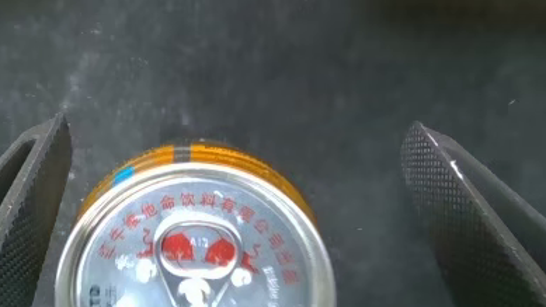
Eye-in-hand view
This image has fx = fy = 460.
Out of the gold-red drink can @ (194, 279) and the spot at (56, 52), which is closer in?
The gold-red drink can @ (194, 279)
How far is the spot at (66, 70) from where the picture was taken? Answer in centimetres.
17.0 cm
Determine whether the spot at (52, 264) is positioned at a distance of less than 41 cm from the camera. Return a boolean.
True
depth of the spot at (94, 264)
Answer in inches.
3.5 in
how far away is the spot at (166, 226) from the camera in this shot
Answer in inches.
3.6 in
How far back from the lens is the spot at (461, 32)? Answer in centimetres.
19.4 cm
